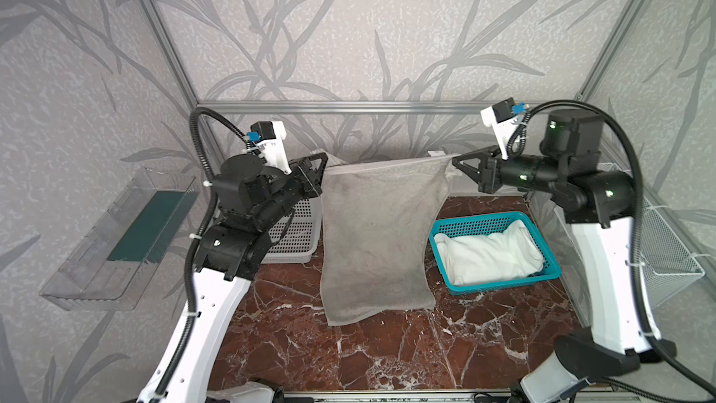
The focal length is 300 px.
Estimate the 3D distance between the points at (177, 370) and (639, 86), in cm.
114.0
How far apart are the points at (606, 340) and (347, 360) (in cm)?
61.7
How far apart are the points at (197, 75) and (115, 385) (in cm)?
83.6
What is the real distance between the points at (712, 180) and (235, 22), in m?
1.155
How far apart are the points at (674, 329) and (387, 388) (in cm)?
68.3
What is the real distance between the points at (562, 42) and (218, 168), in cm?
117.2
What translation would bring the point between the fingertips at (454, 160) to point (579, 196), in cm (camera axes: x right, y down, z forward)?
11.4, 8.8, -19.5
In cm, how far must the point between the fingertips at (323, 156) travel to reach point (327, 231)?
24.9
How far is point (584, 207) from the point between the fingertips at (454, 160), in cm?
24.9
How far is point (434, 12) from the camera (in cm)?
79.6
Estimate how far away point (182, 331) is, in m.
0.394
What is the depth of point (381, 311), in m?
0.933
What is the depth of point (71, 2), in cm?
58.8
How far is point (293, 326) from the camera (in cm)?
90.6
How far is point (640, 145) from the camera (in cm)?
77.8
